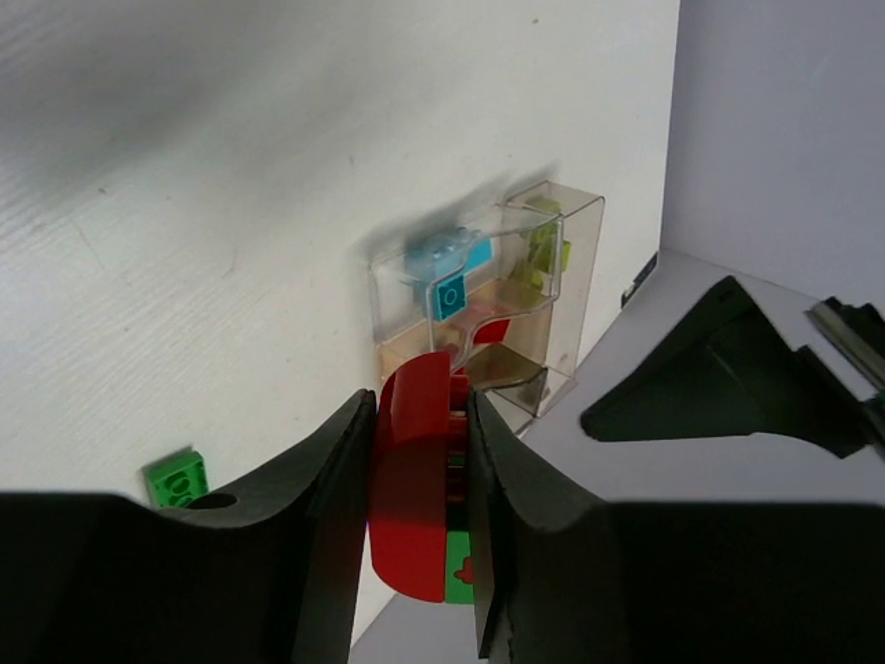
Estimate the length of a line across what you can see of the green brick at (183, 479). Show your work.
Real size: about 3.5 cm
Edge pixels: (148, 491), (205, 472)
Apparent size = sqrt((205 - 148)^2 + (491 - 472)^2) = 60 px
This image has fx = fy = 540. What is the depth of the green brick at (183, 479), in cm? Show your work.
Distance from the camera = focal length * real size / apparent size = 540 * 3.5 / 60 = 31.5 cm
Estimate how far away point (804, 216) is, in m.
0.70
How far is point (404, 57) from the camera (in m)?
0.34
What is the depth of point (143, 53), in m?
0.23
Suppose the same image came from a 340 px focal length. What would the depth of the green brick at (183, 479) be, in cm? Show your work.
Distance from the camera = focal length * real size / apparent size = 340 * 3.5 / 60 = 19.8 cm
